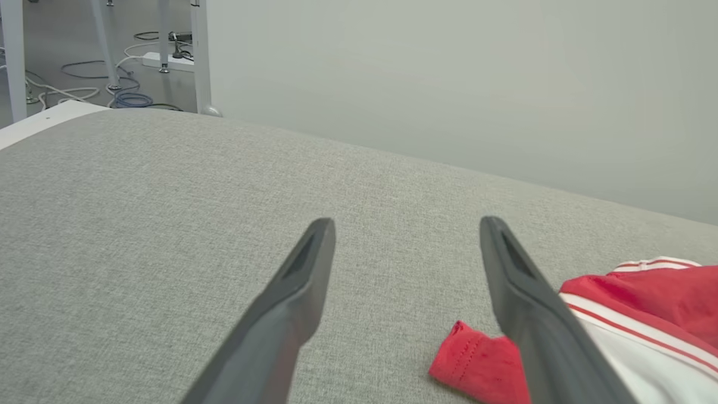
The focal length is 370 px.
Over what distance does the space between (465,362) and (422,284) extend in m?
0.07

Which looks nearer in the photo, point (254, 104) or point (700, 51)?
point (700, 51)

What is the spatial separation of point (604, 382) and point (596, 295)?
226 millimetres

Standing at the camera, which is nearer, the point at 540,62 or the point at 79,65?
the point at 540,62

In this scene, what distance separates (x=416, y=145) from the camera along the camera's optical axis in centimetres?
69.3

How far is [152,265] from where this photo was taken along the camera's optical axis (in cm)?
24.7

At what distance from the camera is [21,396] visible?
178 mm

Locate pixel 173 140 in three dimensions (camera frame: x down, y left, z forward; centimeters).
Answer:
(-6.3, 18.7, 39.0)

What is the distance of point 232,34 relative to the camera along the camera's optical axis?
65.6 cm

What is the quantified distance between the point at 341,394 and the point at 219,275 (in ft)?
0.36

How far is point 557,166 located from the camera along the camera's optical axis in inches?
25.82

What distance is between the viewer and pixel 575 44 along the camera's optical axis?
0.54 metres

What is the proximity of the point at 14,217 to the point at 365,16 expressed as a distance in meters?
0.51

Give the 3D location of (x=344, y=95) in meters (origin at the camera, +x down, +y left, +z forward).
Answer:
(-0.193, 0.024, 0.670)

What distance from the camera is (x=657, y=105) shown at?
0.56 metres

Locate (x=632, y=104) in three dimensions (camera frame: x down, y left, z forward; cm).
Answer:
(-16.4, -45.3, 56.9)

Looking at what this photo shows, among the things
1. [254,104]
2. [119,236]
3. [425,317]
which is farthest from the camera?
[254,104]

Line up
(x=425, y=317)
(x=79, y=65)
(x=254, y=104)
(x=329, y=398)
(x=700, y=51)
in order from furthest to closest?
(x=79, y=65) → (x=254, y=104) → (x=700, y=51) → (x=425, y=317) → (x=329, y=398)

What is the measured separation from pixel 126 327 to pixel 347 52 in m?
0.54

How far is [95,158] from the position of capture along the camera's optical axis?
1.136ft

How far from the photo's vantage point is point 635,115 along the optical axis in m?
0.58

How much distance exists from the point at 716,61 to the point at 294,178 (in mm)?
660
